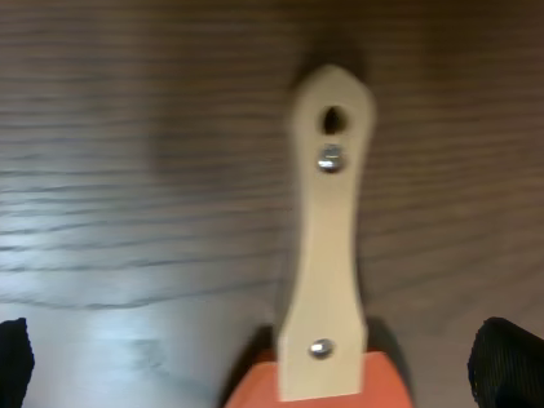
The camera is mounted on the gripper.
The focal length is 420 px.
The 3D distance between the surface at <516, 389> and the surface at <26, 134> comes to 0.149 metres.
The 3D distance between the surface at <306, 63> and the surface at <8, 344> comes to 0.119 metres.
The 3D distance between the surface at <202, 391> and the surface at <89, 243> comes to 0.084 metres.
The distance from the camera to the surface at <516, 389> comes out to 0.083 metres.
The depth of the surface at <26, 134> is 0.133 metres.
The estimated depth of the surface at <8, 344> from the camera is 0.081 metres.
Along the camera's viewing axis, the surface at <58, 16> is 0.124 metres out.
